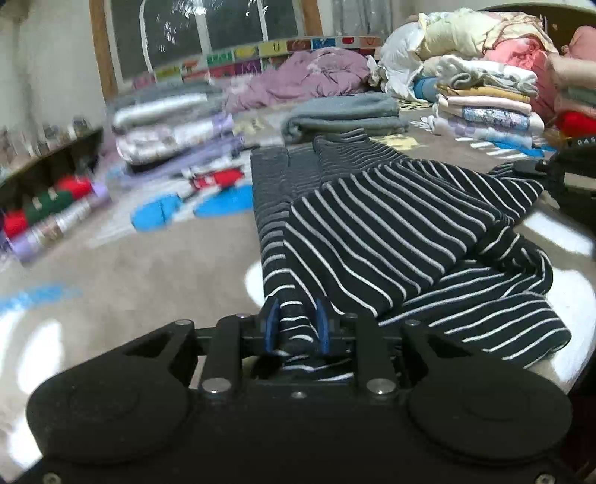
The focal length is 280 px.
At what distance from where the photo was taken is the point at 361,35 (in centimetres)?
145.6

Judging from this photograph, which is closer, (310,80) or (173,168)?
(173,168)

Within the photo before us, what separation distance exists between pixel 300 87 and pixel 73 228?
1.385m

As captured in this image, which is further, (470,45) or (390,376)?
(470,45)

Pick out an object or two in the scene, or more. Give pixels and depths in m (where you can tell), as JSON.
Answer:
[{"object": "wood-framed window", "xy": [209, 33]}, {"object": "beige pile rug", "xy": [130, 268]}, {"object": "folded grey-blue towel", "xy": [343, 115]}, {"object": "crumpled mauve floral quilt", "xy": [298, 75], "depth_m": 1.449}]

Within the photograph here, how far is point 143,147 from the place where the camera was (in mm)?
436

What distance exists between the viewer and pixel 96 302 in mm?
199

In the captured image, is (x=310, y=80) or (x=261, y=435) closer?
(x=261, y=435)

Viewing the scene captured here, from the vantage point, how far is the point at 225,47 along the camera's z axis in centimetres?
139.0

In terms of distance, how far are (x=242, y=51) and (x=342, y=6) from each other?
73.5 cm

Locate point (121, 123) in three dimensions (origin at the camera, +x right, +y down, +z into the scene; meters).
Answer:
(-0.320, -0.210, 0.392)

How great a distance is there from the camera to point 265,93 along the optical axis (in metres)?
1.353

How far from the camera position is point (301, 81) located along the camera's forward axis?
1.415 meters

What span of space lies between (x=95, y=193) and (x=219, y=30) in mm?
1554

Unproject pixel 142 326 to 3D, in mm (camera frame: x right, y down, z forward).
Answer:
(-115, 63, 173)

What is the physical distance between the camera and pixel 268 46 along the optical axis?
1421 mm

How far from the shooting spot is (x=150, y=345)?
0.075 metres

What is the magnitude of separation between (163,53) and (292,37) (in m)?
0.839
